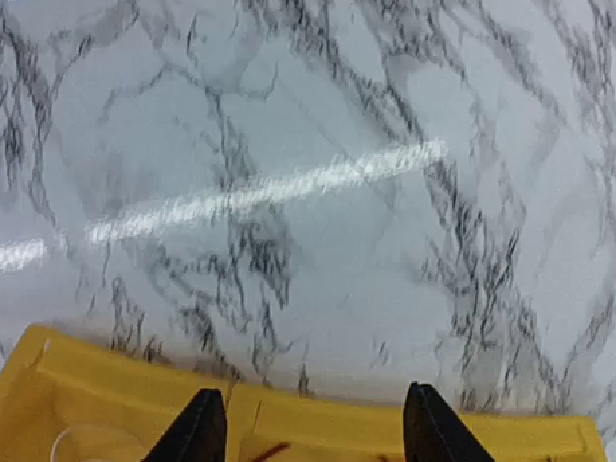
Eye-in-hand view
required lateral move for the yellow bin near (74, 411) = left
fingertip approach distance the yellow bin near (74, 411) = 0.09 meters
